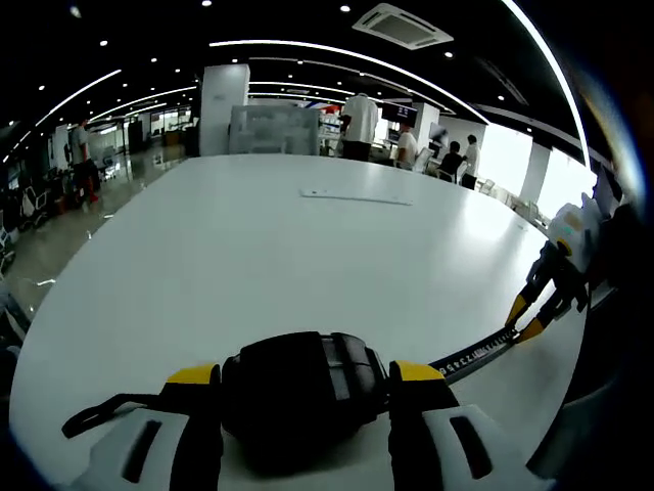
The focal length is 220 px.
Give me the depth of the surface at (338,102). (in cm) Number only. 506.0
Give me the depth of the surface at (270,250). (in cm) Number only. 27.6
Give me the depth of the black tape measure case at (304,395). (in cm) Number only. 6.7
Give me the depth of the surface at (423,357). (in cm) Number only. 16.8
